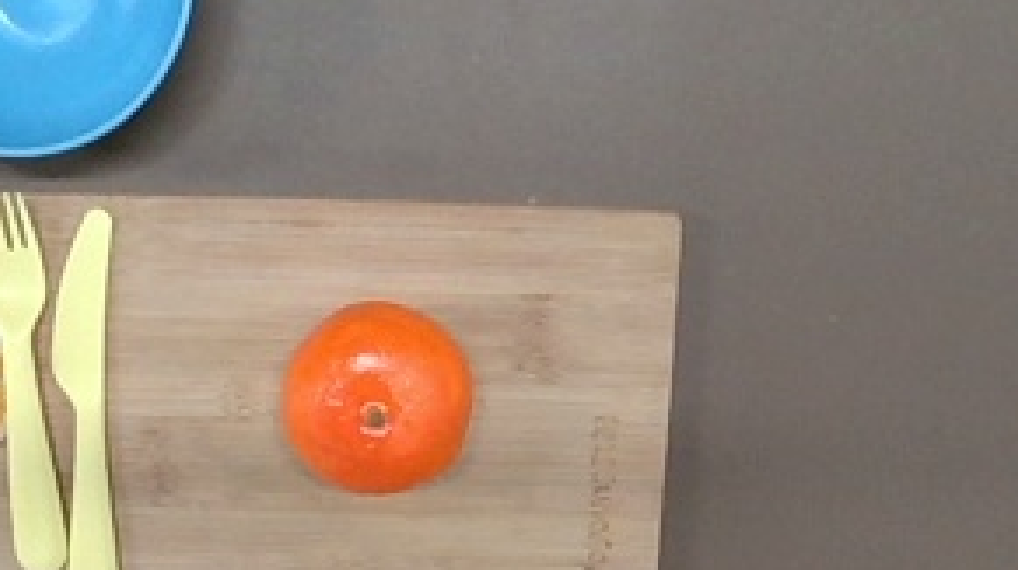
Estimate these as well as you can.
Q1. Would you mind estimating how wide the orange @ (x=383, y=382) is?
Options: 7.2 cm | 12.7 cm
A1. 7.2 cm

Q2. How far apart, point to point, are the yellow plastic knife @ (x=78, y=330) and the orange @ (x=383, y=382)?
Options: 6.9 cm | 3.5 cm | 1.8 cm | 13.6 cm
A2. 13.6 cm

